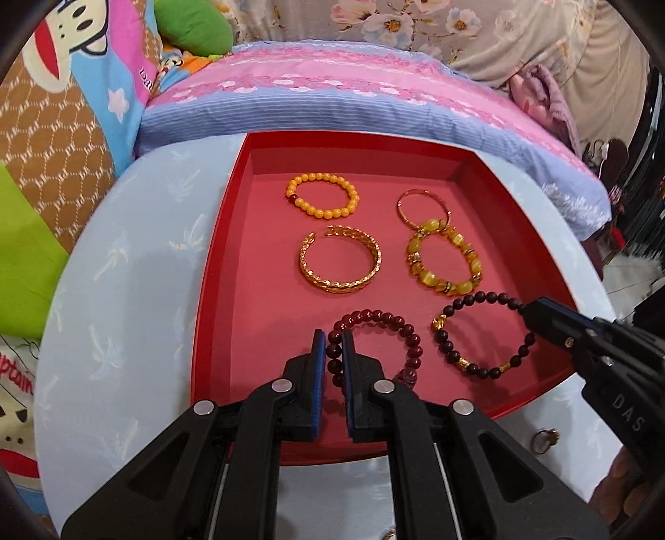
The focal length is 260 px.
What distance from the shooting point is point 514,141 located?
1.209ft

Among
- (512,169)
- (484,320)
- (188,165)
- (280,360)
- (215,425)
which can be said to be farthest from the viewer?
(512,169)

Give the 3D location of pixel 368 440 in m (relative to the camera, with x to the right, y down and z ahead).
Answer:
(0.011, 0.053, 0.066)

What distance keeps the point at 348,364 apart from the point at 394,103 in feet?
1.316

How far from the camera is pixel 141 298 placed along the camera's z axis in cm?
15.3

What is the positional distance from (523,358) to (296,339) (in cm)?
17.2

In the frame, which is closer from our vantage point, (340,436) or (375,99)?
(340,436)

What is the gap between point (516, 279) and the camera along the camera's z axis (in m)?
0.187

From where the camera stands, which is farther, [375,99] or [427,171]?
[375,99]

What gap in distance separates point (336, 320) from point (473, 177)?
0.719ft

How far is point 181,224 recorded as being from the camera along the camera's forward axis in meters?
0.197

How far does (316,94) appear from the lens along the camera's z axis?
0.324 metres

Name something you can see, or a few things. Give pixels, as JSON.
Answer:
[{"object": "red bead bracelet", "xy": [399, 328]}]

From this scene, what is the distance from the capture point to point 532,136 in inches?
17.71

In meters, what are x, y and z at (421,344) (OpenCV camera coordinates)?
(0.058, 0.049, 0.154)

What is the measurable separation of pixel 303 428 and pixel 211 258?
95mm

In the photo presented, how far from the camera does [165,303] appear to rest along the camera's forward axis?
0.154m

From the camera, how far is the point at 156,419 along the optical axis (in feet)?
0.356
